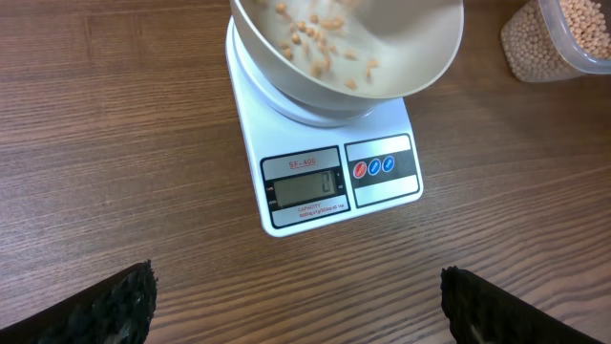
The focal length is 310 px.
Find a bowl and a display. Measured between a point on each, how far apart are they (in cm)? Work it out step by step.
Bowl: pixel (416, 27), depth ~ 24.9 cm
Display: pixel (302, 189), depth ~ 24.6 cm
Difference in the image plane ~ 16.0 cm
Depth difference = 24.9 - 24.6 = 0.3 cm
Total distance = sqrt(difference in the image plane**2 + depth difference**2) = sqrt(16.0**2 + 0.3**2) = 16.0 cm
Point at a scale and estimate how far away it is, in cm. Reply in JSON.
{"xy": [334, 158], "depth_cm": 25.7}
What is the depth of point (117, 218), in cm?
22.0
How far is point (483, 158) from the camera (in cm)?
33.3
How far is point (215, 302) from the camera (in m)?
0.23
